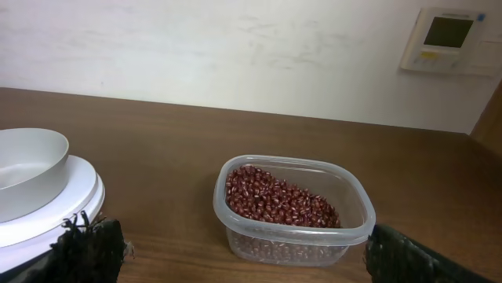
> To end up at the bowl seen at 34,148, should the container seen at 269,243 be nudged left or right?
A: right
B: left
B
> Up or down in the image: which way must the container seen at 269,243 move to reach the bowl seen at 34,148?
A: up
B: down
A
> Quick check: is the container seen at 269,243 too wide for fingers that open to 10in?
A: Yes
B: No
B
